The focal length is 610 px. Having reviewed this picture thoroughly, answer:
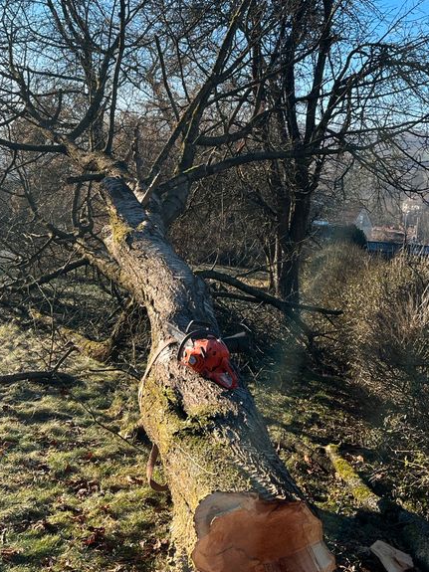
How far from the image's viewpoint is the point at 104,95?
7.51 m

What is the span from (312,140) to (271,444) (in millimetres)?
6314

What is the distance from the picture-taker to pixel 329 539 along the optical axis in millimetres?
4387

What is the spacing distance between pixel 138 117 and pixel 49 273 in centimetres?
312

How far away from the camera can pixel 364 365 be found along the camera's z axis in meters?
7.20

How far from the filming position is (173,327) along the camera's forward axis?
454 cm

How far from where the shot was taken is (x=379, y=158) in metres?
7.82

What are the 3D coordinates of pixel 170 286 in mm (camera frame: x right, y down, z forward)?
(-357, 1, 4993)

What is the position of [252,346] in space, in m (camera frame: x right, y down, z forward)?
(0.45, 0.71, 7.46)

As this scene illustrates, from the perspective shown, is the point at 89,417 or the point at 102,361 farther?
the point at 102,361

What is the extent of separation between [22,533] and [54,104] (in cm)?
627

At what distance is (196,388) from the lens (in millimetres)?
3842

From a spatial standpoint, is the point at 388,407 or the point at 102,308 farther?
the point at 102,308

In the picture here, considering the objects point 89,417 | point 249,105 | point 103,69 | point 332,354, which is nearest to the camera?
point 89,417

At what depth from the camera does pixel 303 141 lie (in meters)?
9.45

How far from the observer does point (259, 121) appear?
28.7ft

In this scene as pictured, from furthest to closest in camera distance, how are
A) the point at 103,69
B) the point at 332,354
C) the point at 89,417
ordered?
the point at 332,354 → the point at 103,69 → the point at 89,417

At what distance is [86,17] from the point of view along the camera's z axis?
24.1 feet

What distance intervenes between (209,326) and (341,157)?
17.9 feet

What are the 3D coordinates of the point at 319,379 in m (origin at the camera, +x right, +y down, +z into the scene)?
(1.36, 1.20, 8.17)

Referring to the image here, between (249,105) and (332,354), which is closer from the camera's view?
(332,354)

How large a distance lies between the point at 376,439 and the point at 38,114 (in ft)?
17.4

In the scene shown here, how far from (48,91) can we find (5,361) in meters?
3.73
